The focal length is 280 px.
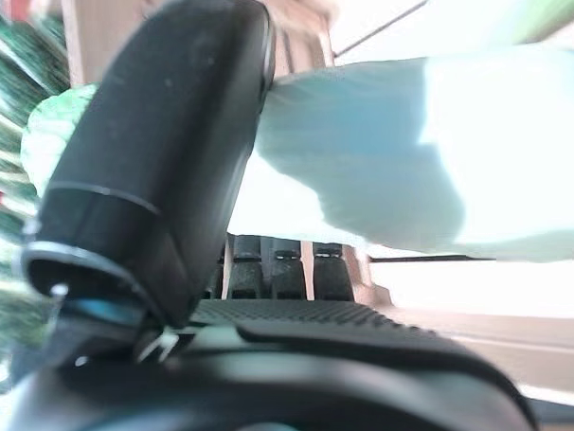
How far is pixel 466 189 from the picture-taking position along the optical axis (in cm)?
9.9

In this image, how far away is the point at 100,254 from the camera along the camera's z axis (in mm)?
43

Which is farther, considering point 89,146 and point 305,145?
point 305,145

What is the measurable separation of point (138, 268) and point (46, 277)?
0.71 inches

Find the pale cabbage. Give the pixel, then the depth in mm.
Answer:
(407,161), 98 mm

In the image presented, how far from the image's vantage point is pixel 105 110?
5.4 cm

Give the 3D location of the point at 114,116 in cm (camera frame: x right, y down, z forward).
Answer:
(-3.4, -1.9, 5.3)

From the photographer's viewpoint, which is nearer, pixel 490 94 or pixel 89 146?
pixel 89 146

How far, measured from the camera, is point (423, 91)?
9.5 centimetres

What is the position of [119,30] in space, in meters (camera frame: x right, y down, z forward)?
(-0.148, -0.164, 0.241)

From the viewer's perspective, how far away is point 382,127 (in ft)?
0.317

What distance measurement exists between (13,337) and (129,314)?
0.237 m

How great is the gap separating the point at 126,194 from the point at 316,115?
0.070 metres

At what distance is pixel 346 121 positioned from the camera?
0.097 meters

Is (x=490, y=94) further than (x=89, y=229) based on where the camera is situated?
Yes

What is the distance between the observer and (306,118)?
0.323 ft

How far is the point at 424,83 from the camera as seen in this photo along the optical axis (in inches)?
3.74
